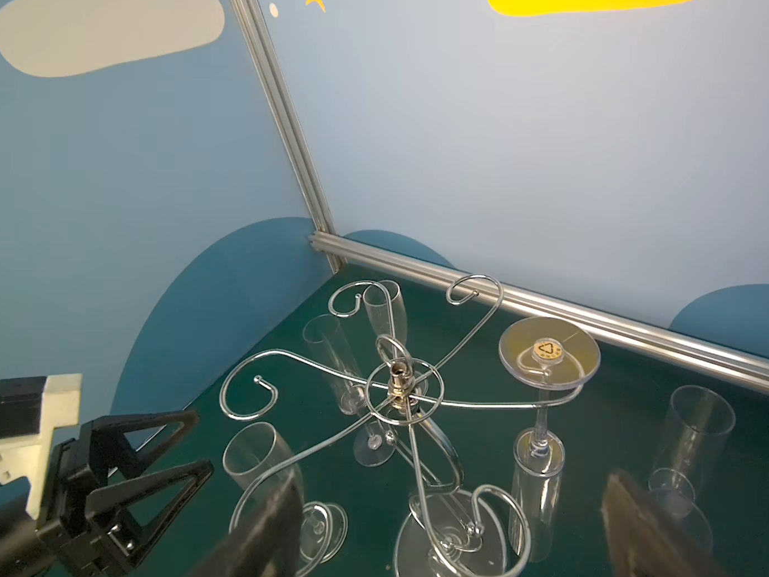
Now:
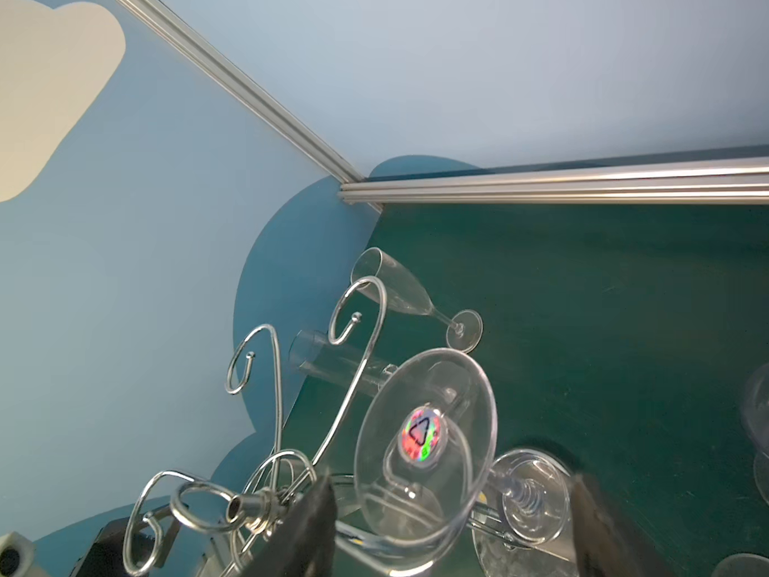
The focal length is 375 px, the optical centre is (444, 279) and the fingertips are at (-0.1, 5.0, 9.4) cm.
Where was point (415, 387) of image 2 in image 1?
[541, 328]
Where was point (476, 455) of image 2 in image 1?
[584, 366]
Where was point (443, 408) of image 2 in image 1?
[560, 342]
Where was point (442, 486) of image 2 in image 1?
[564, 368]
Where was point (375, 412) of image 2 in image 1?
[509, 337]
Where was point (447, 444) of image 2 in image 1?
[564, 356]
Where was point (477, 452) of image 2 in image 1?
[585, 365]
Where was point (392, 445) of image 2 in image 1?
[526, 352]
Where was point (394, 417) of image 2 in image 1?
[525, 341]
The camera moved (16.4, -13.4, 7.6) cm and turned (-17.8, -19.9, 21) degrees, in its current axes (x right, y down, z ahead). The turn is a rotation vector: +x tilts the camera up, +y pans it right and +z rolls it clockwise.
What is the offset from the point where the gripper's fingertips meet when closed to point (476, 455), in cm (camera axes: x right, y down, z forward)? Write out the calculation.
Match in image 1: (584, 366)
Lens distortion: small
Without the rotation = (584, 366) rotated by (17.8, 19.9, -21) degrees = (766, 159)
Disparity in y = 159 - 455 = -296 px
Pixels from centre = 159 - 279 = -120 px
Depth = (focal length * move down - pixels from centre * move ahead) / disparity = (375 * (-13.4) - (-120) * 7.6) / (-296) = (-5025 - (-912)) / (-296) = -4113 / (-296) = 13.9 cm
Right of the camera ≈ 1.2 cm
Down from the camera ≈ 6.1 cm
Offset = (right, down, depth) - fingertips = (1.2, 6.1, 13.9) - (-0.1, 5.0, 9.4) = (1.3, 1.1, 4.5) cm
Between the fingers? no
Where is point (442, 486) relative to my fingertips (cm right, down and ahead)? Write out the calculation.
Match in image 1: (564, 368)
Lens distortion: small
Without the rotation = (564, 368) rotated by (17.8, 19.9, -21) degrees = (737, 171)
Disparity in y = 171 - 486 = -315 px
Pixels from centre = 171 - 279 = -108 px
Depth = (focal length * move down - pixels from centre * move ahead) / disparity = (375 * (-13.4) - (-108) * 7.6) / (-315) = (-5025 - (-820.8)) / (-315) = -4204.2 / (-315) = 13.3 cm
Right of the camera ≈ -0.1 cm
Down from the camera ≈ 6.9 cm
Offset = (right, down, depth) - fingertips = (-0.1, 6.9, 13.3) - (-0.1, 5.0, 9.4) = (0.0, 1.9, 3.9) cm
Between the fingers? no
